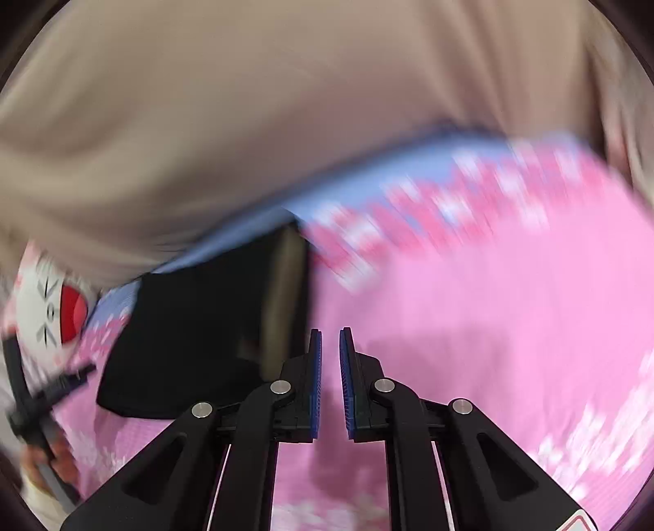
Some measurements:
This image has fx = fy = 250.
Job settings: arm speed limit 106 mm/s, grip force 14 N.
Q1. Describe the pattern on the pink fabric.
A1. The pink fabric has a white floral-looking print, with a band of red and white shapes near its blue edge.

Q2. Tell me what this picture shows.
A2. A black gripper points at a dark piece of fabric on a pink and blue patterned cloth, with beige fabric above and a white cartoon face at the left, where a hand is near another black device.

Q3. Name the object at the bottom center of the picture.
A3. A black two-fingered gripper

Q4. How far is the point at (196, 327) from me, looking through this camera? (Unit: cm) Reply in plain English.
A4. The point at (196, 327) is at a depth of 21.6 cm.

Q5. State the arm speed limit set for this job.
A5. 106 mm/s

